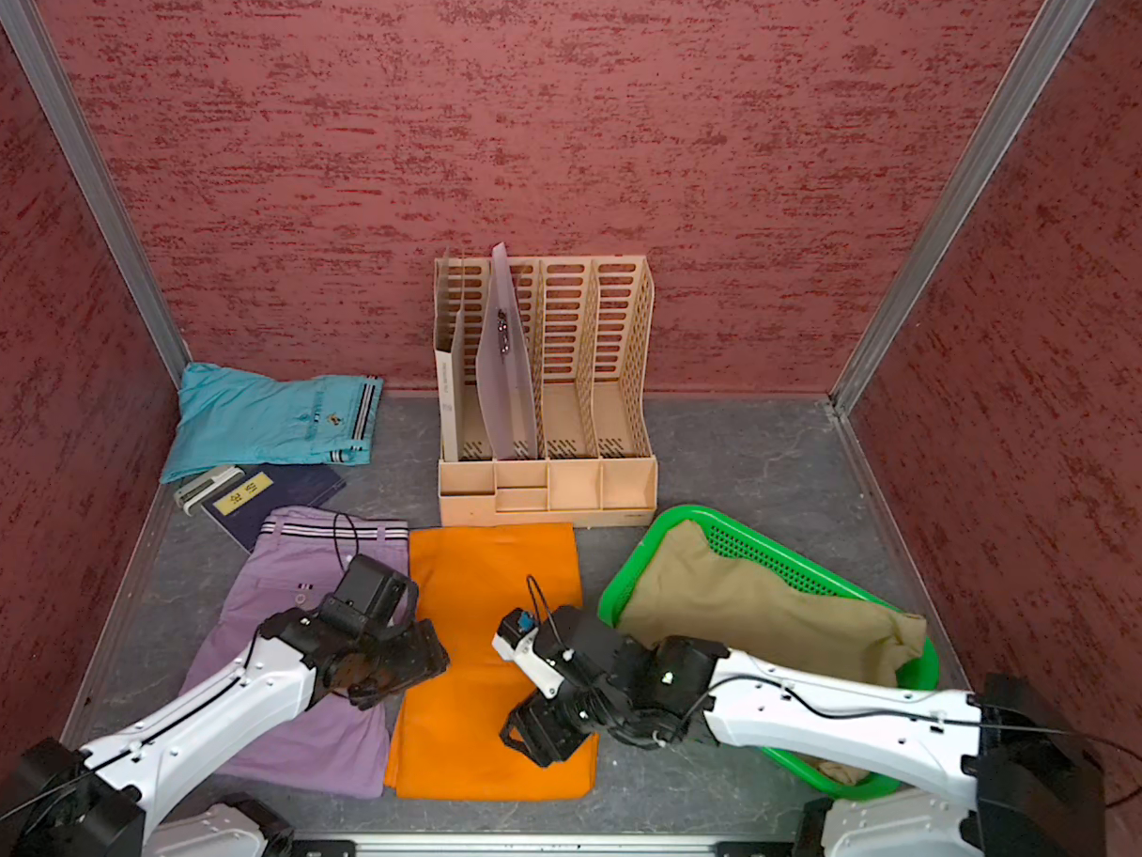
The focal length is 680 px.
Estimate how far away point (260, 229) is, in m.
1.009
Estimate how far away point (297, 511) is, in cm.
104.0
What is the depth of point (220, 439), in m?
1.128
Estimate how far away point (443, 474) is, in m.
1.010
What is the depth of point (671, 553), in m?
0.931
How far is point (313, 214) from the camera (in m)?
0.987
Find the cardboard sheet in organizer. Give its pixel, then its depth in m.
(448, 363), 0.864 m
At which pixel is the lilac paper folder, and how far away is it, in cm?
(507, 402), 120.1 cm
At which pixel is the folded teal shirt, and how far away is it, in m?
(228, 418), 1.155 m
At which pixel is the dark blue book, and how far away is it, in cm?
(242, 512), 105.0 cm
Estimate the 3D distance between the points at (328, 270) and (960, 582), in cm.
104.7
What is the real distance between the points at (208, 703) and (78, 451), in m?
0.576
